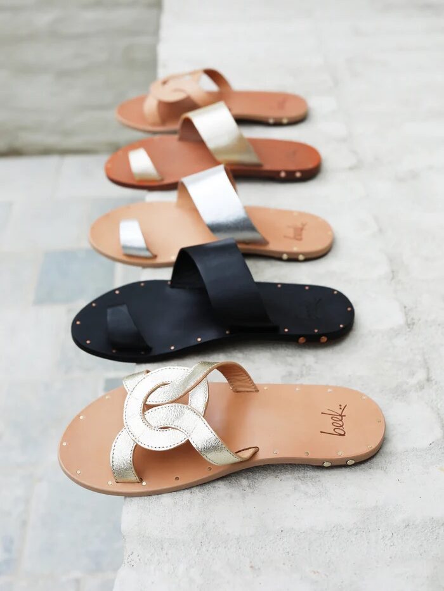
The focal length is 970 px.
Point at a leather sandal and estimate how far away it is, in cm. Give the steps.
Location: (213, 430)
Edge pixels: (61, 443), (383, 417)
Apparent size = sqrt((383 - 61)**2 + (443 - 417)**2) = 323 px
Physical size ~ 25.6 cm
Distance = focal length * physical size / apparent size = 970 * 25.6 / 323 = 76.9 cm
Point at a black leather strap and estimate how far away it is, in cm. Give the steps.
Location: (222, 284)
Edge pixels: (187, 248), (269, 329)
Apparent size = sqrt((269 - 187)**2 + (329 - 248)**2) = 115 px
Physical size ~ 10.1 cm
Distance = focal length * physical size / apparent size = 970 * 10.1 / 115 = 85.2 cm
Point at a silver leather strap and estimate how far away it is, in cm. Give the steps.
Location: (173, 416)
Edge pixels: (112, 445), (250, 379)
Apparent size = sqrt((250 - 112)**2 + (445 - 379)**2) = 153 px
Physical size ~ 11.9 cm
Distance = focal length * physical size / apparent size = 970 * 11.9 / 153 = 75.4 cm
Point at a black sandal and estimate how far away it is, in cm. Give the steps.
Location: (207, 309)
Edge pixels: (73, 320), (347, 299)
Apparent size = sqrt((347 - 73)**2 + (320 - 299)**2) = 275 px
Physical size ~ 24.2 cm
Distance = focal length * physical size / apparent size = 970 * 24.2 / 275 = 85.4 cm
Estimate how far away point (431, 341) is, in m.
0.863
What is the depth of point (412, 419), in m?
0.791
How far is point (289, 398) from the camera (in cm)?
79.9
